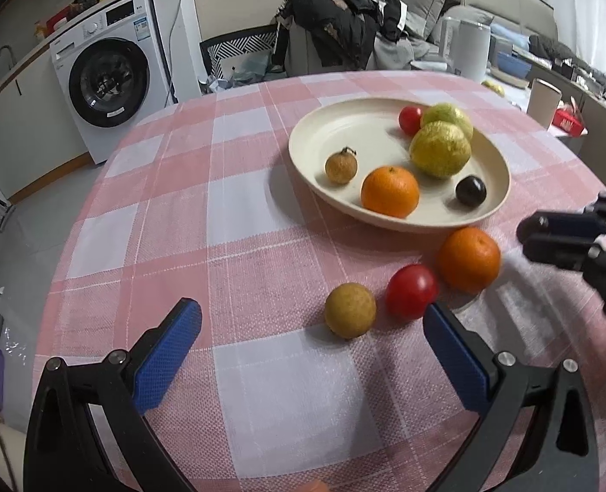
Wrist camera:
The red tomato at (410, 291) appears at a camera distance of 15cm.
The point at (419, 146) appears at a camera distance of 22cm.
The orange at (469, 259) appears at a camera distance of 15cm.
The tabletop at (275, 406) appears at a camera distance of 14cm.
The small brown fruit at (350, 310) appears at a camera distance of 14cm.
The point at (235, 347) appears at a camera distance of 16cm.
